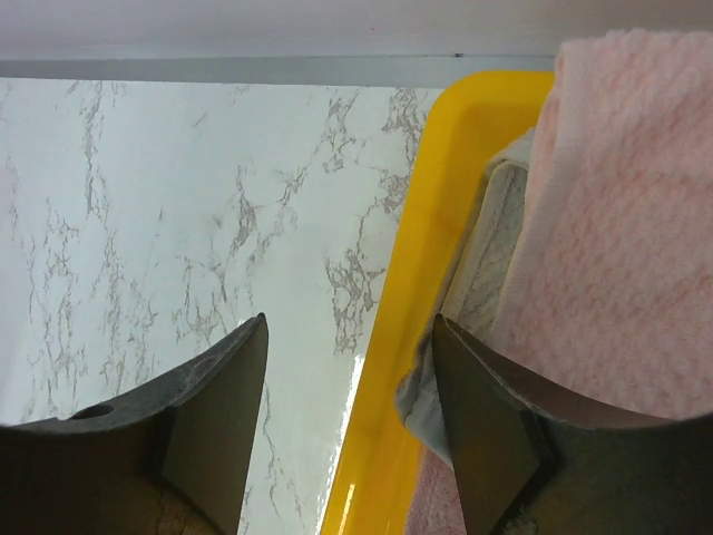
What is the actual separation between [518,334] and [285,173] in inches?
6.63

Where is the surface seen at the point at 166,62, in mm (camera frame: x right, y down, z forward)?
(-133, -146, 307)

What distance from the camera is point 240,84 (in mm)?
269

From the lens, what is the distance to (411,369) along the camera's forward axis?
0.456 feet

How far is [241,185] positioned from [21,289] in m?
0.222

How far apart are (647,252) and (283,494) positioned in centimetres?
19.9

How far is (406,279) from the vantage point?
0.144 metres

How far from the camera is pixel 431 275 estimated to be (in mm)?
144

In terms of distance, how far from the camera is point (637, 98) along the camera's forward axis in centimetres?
9.8

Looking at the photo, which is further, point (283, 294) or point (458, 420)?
point (283, 294)

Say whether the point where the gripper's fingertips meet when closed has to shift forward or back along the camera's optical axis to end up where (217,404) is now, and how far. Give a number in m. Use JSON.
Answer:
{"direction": "back", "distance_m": 0.053}

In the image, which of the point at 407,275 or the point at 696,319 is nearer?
the point at 696,319

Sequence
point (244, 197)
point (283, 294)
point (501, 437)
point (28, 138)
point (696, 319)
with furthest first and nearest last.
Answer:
1. point (28, 138)
2. point (244, 197)
3. point (283, 294)
4. point (696, 319)
5. point (501, 437)

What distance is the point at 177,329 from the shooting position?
0.266 meters

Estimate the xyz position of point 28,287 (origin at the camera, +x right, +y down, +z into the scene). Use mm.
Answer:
(-255, 14, 337)

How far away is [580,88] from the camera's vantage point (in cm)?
10.3

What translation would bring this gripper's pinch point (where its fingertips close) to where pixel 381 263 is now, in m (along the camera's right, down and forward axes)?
(0.015, -0.023, 0.066)

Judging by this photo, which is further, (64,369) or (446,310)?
(64,369)

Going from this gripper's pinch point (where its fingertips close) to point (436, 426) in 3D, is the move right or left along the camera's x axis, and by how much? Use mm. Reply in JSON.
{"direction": "right", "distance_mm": 27}

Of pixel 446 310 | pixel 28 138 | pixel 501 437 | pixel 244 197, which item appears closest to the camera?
pixel 501 437

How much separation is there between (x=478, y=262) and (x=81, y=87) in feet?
1.167

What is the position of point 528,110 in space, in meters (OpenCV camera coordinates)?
(0.054, -0.049, 0.135)

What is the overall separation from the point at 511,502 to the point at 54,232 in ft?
1.214

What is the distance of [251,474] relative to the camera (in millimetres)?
231

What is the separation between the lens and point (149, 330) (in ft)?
0.904

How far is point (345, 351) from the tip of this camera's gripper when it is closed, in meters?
0.071

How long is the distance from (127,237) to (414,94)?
211mm
